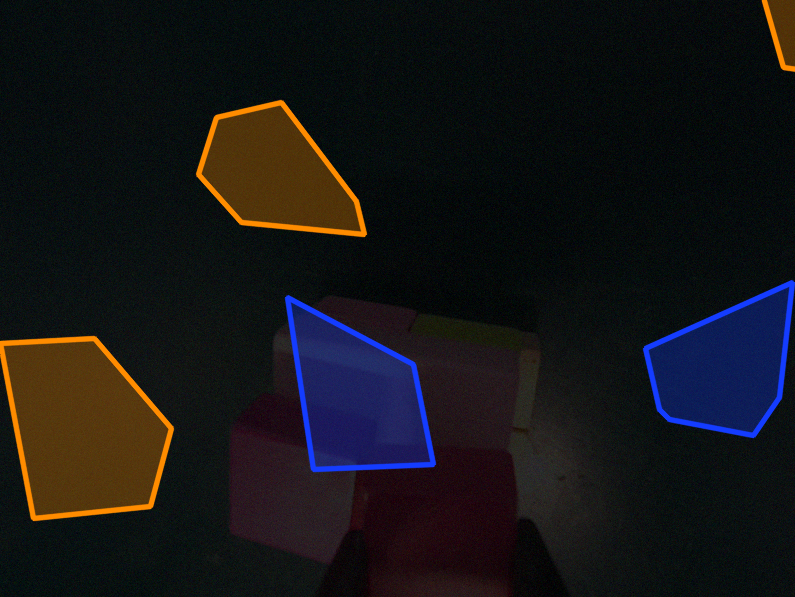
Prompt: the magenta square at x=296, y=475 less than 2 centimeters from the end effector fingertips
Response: no

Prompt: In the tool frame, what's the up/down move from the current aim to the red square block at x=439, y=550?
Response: up 1.0 centimeters

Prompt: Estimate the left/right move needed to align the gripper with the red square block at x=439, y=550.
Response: right 0.4 centimeters

